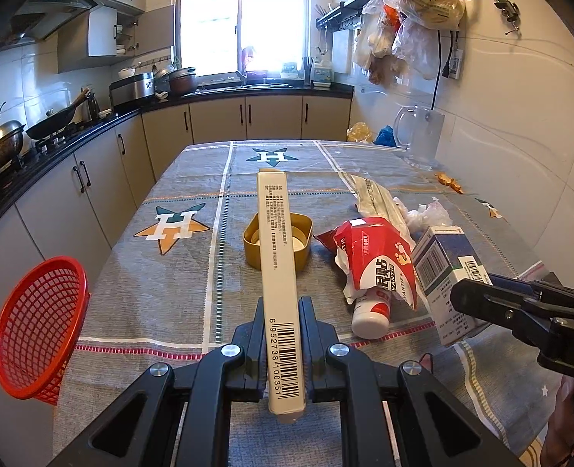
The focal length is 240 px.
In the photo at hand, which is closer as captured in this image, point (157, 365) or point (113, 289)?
point (157, 365)

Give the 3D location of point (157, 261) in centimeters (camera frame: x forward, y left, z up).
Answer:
(22.8, 14.0, -2.9)

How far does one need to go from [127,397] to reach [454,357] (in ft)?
0.725

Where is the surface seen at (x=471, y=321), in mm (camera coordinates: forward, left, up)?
(98, -107, -49)

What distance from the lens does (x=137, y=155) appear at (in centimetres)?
125.8

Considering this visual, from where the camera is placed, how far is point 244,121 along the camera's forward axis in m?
1.407

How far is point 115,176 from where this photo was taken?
1.016 meters

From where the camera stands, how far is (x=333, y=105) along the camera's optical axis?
55.31 inches

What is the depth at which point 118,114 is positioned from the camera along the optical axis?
107.9cm

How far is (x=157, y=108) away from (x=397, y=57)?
1.426 meters

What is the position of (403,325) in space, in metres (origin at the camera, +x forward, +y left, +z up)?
(0.181, -0.105, -0.081)

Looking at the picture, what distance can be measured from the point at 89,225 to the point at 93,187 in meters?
0.182

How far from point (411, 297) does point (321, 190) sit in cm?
23.5

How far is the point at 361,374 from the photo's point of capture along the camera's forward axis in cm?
6.4

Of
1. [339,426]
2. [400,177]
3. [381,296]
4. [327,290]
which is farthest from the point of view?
[400,177]

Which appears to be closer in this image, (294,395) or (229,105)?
(294,395)

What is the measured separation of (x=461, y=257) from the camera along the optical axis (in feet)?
0.405

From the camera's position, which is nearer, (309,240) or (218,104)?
(309,240)

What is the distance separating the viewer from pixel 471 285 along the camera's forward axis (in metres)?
0.095

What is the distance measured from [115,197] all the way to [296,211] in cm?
119.5

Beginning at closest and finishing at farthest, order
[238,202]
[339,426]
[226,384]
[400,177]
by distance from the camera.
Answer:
1. [226,384]
2. [339,426]
3. [238,202]
4. [400,177]

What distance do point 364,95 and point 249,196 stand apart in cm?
127.5

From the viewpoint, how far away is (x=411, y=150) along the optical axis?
19.93 inches
